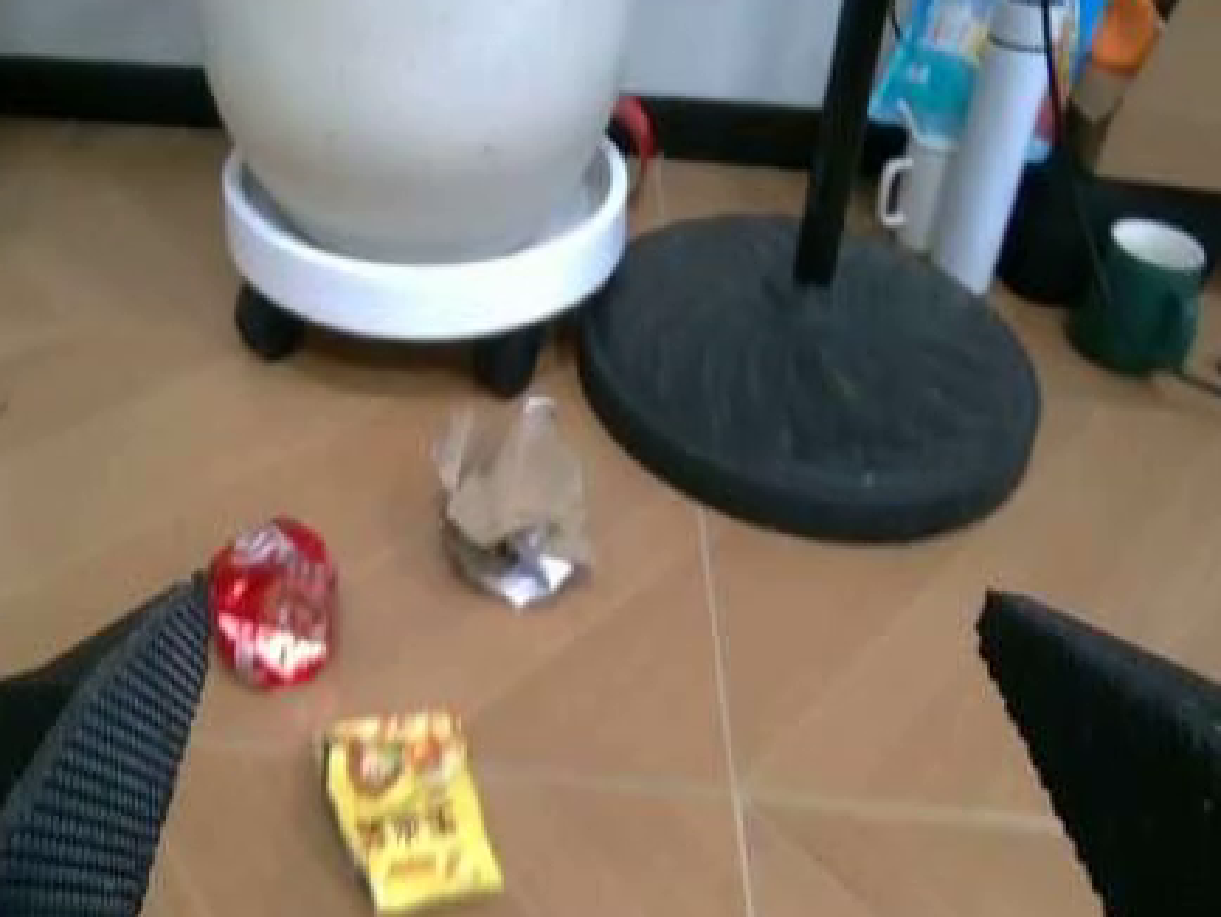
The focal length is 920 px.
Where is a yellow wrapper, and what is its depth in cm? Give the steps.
Position in the image: (403, 794)
Opposite edges: (339, 828), (475, 792)
Size in the image = sqrt((475 - 339)**2 + (828 - 792)**2) = 141 px
True size ~ 8.2 cm
Depth = focal length * true size / size in the image = 920 * 8.2 / 141 = 53.5 cm
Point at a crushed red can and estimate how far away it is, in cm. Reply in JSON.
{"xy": [271, 578], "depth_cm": 60.9}
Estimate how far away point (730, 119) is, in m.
1.182
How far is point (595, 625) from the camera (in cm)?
66.4
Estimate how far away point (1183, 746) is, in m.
0.089
